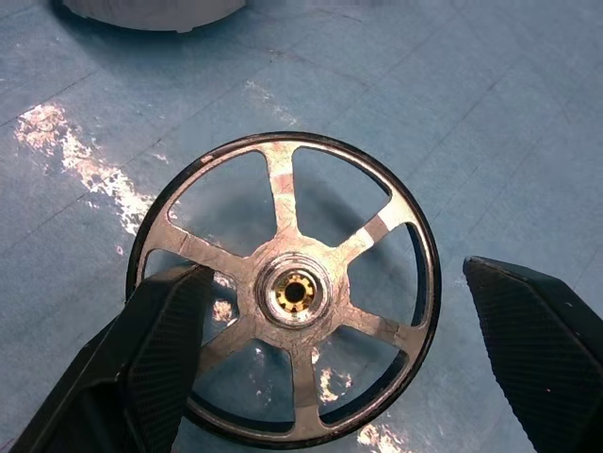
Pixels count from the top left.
1. Give the depth of the spot at (353,423) relative to the camera. Report lengths in mm.
96 mm
2. What distance is the spot at (562,55) from the camera at? Report lengths in mm.
195 mm
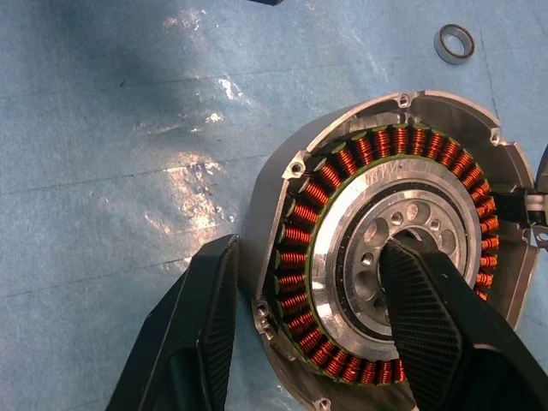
3. Give the depth of the spot at (13,175) relative to the camera. Report lengths in mm.
108 mm
4. What distance is the spot at (66,55) from the camera at? Report lengths in mm.
119 mm
